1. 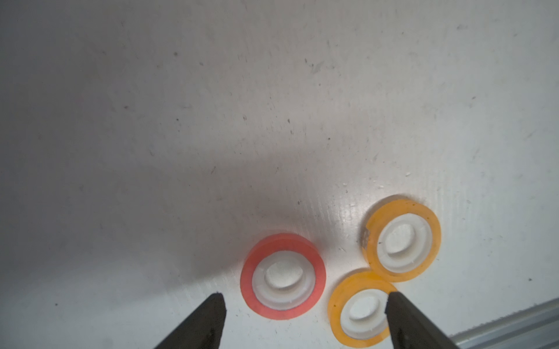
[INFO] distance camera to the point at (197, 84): 10.1 cm
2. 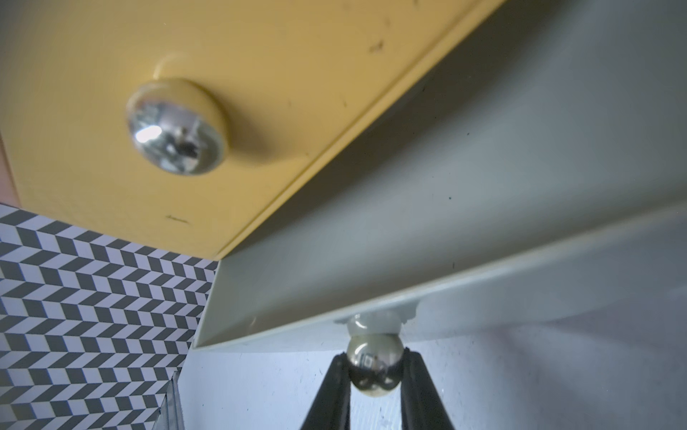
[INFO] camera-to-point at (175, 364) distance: 54.5 cm
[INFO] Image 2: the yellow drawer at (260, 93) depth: 5.2 cm
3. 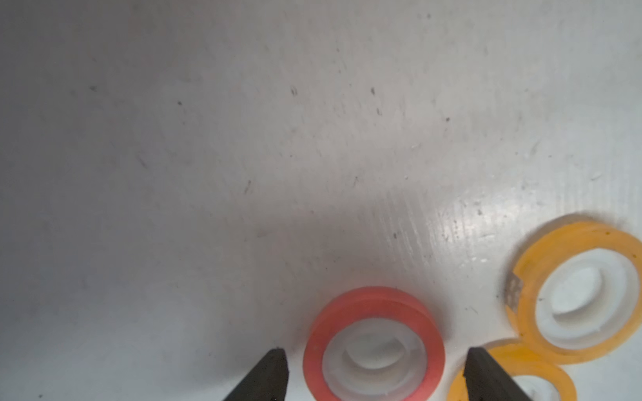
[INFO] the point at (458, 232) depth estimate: 8.8 cm
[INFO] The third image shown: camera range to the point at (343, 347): 9.8 cm
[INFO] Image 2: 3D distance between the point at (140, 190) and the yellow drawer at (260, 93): 6.4 cm
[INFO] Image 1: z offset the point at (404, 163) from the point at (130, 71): 3.0 cm
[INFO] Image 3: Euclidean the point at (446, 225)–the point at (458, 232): 0.6 cm
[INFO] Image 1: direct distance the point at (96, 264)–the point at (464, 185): 23.7 cm
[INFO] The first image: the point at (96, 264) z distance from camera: 11.2 cm
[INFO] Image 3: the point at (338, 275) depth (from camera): 9.7 cm
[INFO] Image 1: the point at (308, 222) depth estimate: 12.6 cm
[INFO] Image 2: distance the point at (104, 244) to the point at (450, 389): 62.0 cm
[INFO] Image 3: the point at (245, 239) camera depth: 9.8 cm
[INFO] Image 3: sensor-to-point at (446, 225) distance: 8.8 cm
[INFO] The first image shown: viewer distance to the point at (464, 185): 13.5 cm
